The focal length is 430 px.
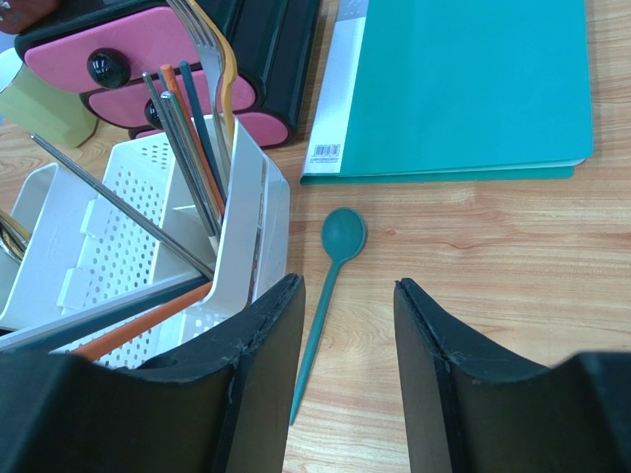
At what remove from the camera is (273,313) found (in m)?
0.109

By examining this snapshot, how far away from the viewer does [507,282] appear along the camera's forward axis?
29.8cm

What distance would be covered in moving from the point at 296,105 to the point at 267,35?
69mm

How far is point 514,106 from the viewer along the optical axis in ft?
1.075

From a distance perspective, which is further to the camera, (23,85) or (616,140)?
(23,85)

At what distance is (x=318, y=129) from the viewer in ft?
1.341

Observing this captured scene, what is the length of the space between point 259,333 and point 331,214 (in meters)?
0.278

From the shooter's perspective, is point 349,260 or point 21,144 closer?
point 349,260

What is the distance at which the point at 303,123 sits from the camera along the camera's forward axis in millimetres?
445

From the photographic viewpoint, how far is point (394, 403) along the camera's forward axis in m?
0.301

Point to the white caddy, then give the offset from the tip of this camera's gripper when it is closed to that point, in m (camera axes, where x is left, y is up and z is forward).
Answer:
[259,226], offset (0.049, 0.023, 0.150)

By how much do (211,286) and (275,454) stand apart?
0.153 meters

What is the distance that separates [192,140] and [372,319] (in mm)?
194

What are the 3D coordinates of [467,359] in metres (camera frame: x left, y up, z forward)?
(-0.028, -0.022, 0.075)

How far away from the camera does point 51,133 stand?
572 mm

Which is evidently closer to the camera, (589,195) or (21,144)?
(589,195)

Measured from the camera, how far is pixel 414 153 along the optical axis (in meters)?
0.356

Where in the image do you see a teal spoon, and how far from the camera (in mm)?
[340,236], 361 mm

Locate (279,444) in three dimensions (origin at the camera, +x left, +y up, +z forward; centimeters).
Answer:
(0.9, -5.3, 10.8)
